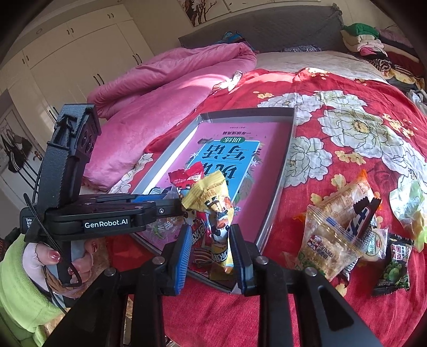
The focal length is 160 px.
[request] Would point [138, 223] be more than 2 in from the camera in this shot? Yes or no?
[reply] yes
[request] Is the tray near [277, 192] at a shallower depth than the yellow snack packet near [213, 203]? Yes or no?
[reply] no
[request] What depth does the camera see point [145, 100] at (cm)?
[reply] about 53.1 cm
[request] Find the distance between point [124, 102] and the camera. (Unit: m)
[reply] about 0.680 m
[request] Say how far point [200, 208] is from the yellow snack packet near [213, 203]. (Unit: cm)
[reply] about 1.1 cm
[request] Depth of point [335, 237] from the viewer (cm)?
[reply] about 9.5 cm
